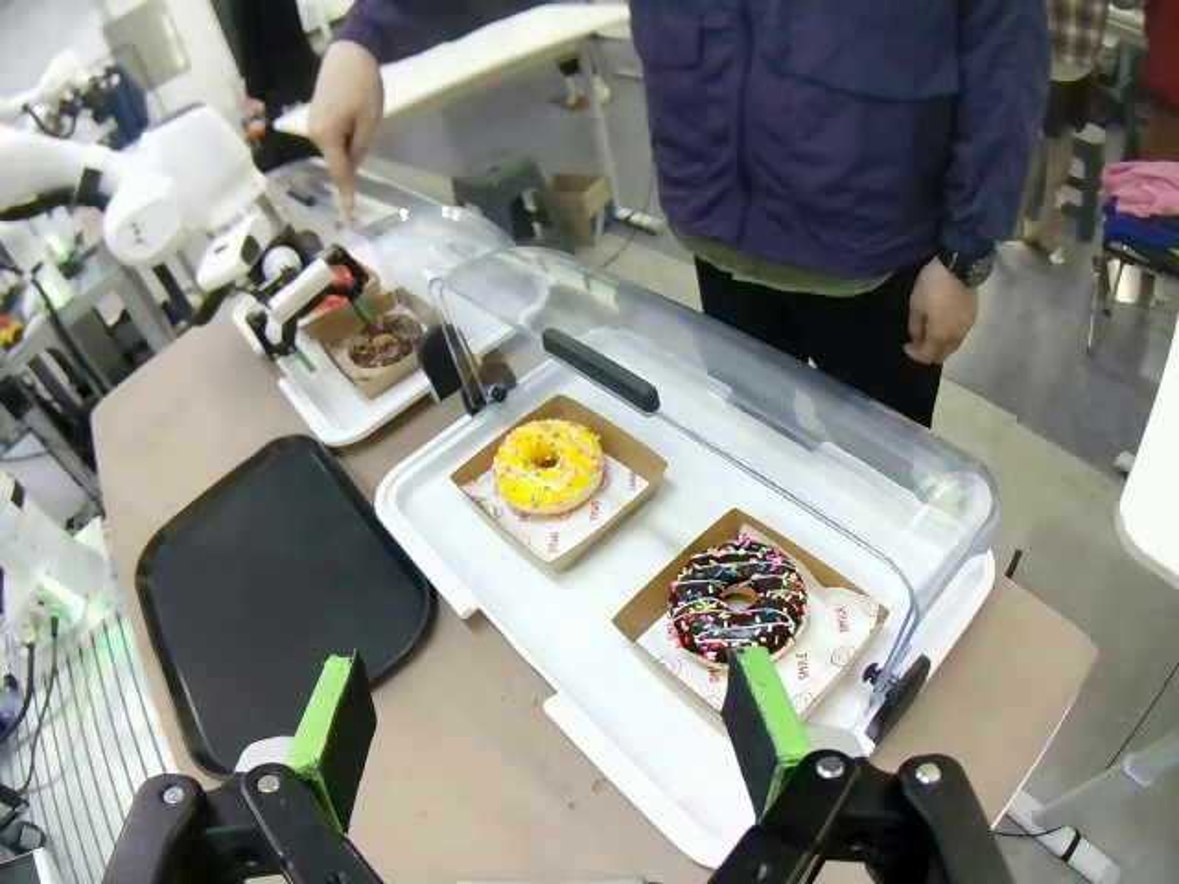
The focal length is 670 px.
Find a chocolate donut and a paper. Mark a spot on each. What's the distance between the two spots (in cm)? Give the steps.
Chocolate donut: pixel (747, 569), depth: about 43.9 cm
Paper: pixel (844, 617), depth: about 42.5 cm
Gap in the image plane: about 7.6 cm
Depth gap = 43.9 - 42.5 = 1.4 cm
Distance = sqrt(gap in the image plane^2 + depth gap^2) = sqrt(7.6^2 + 1.4^2) = 7.7 cm
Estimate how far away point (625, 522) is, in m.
0.531
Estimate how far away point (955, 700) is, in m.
0.382
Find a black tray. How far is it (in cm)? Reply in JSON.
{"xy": [277, 575], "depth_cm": 57.4}
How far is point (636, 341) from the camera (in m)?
0.423
